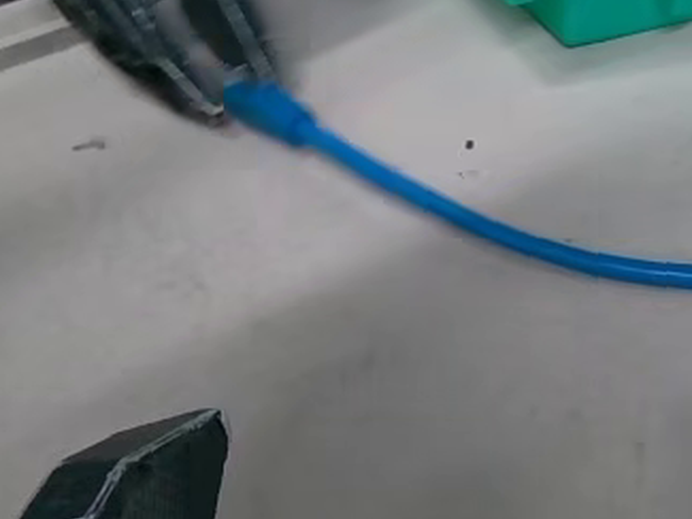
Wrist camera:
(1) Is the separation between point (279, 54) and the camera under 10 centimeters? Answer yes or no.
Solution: no
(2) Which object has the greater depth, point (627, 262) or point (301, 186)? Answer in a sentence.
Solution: In this photo, of point (627, 262) and point (301, 186), the more distant one is point (301, 186).
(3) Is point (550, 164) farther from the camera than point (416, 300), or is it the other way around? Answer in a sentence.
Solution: Of point (550, 164) and point (416, 300), the more remote from the camera is point (550, 164).
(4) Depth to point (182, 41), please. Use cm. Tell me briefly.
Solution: Along the camera's viewing axis, point (182, 41) is 23.9 centimeters out.
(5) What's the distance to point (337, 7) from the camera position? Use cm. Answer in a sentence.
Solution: The distance from the camera to point (337, 7) comes out to 26.6 centimeters.
